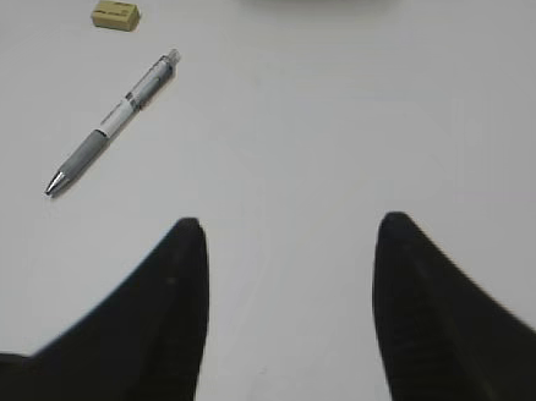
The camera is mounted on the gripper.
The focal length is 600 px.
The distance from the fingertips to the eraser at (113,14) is 41.8 cm.
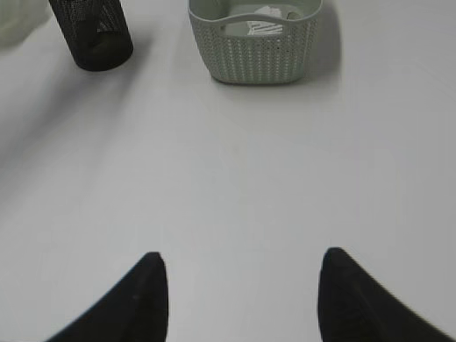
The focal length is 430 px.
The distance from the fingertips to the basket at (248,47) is 39.4 cm.
